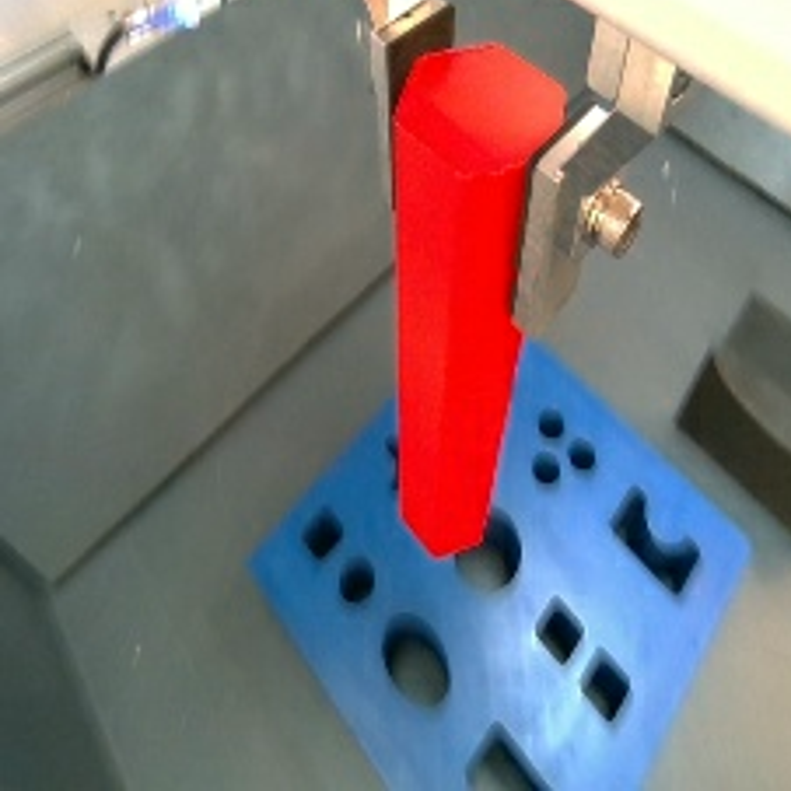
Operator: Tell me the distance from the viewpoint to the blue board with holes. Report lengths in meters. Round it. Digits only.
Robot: 0.36
